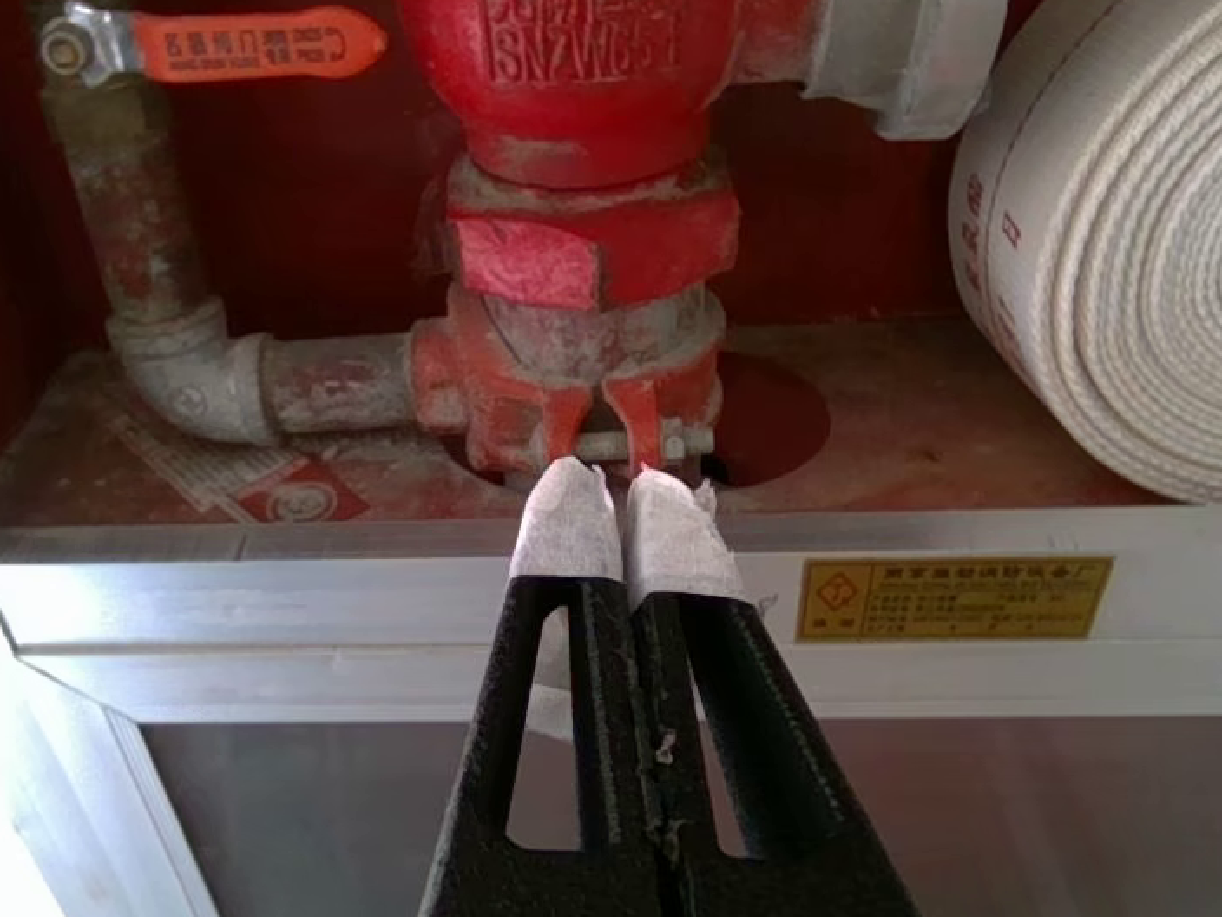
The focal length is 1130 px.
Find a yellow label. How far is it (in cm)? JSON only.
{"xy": [873, 601], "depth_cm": 35.3}
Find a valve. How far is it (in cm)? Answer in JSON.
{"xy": [94, 46], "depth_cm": 33.0}
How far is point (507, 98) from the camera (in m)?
0.307
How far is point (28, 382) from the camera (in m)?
0.462
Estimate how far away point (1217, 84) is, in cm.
28.8
